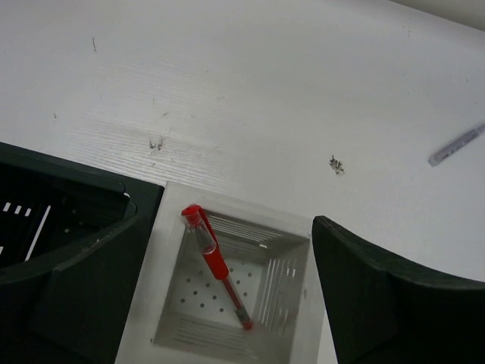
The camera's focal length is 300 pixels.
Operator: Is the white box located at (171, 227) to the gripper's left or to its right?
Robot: left
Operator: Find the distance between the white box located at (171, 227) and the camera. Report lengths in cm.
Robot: 16 centimeters
